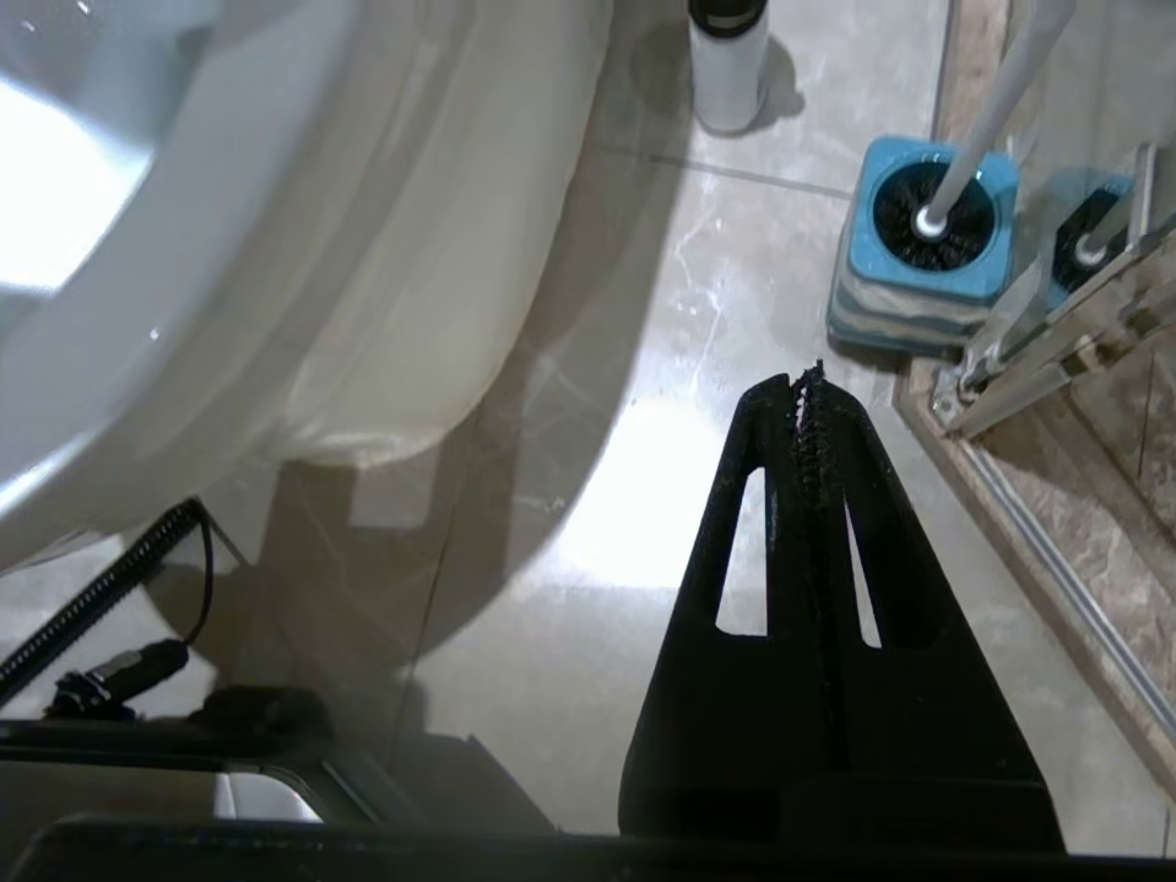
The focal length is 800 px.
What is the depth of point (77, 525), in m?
0.283
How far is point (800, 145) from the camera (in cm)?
66.4
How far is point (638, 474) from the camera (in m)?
0.617
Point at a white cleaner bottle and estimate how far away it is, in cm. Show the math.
Position in the image: (711, 49)
Opposite edges: (692, 66), (765, 66)
Apparent span = 765 - 692 = 73 px
Physical span ~ 5.5 cm
Distance = focal length * physical span / apparent span = 800 * 5.5 / 73 = 60.3 cm
